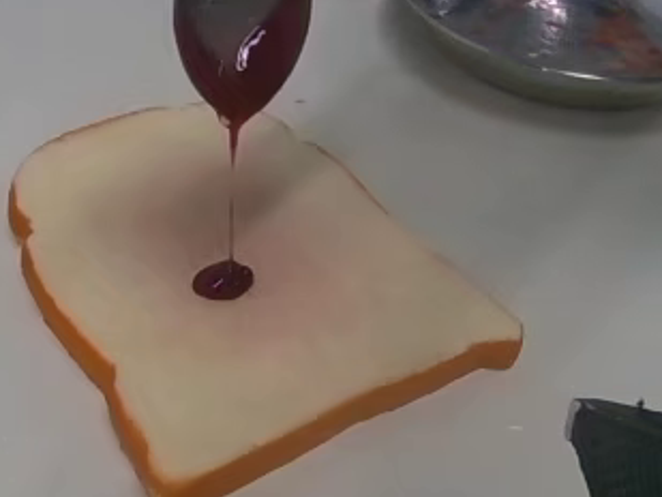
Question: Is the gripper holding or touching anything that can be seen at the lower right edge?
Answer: No, nothing visible there

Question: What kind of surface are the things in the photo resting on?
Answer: They are on a plain, smooth, whitish surface.

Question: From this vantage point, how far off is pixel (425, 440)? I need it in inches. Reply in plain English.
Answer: Seen from the camera, pixel (425, 440) lies at a depth of 8.2 inches.

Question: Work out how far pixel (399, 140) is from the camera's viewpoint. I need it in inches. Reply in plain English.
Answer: Along the camera's viewing axis, pixel (399, 140) is 12.1 inches out.

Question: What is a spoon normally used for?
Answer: Scooping, stirring or eating food

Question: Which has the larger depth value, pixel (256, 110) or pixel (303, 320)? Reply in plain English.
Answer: When pixel (256, 110) and pixel (303, 320) are compared by camera distance, the farther is pixel (303, 320).

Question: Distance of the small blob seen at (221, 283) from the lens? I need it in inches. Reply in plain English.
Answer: The depth of the small blob seen at (221, 283) is 8.9 inches.

